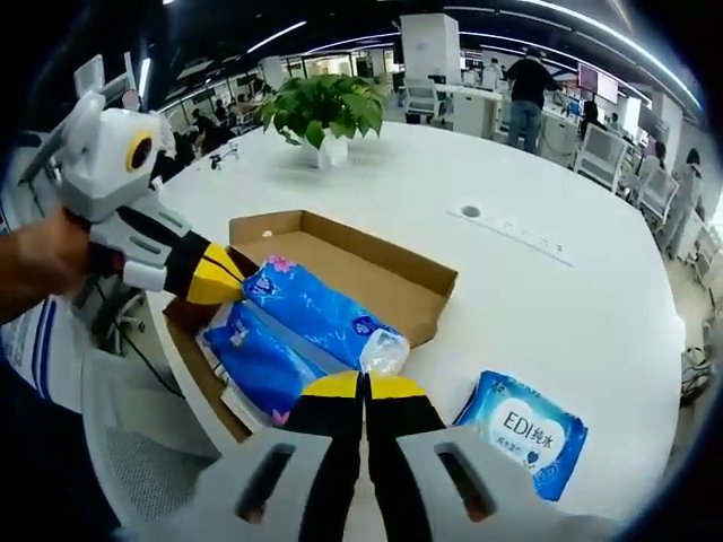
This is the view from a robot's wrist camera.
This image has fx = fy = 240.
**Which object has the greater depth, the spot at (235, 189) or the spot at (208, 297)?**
The spot at (235, 189) is further.

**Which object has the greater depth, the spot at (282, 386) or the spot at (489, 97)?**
The spot at (489, 97) is further.

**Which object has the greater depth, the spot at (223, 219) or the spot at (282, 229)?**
The spot at (223, 219) is further.

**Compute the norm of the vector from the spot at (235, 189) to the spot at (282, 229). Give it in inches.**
Best guess: 17.7 inches.

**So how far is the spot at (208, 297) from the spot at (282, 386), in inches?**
Close to 3.2 inches.

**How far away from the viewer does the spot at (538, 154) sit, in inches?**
79.4 inches.

